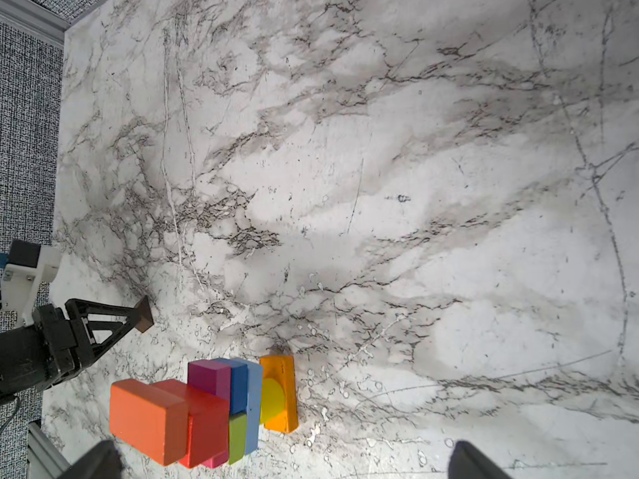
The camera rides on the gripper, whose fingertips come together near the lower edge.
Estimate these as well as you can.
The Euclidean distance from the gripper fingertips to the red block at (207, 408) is 120 mm.
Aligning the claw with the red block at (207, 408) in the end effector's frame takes 45 mm to the left and 73 mm down.
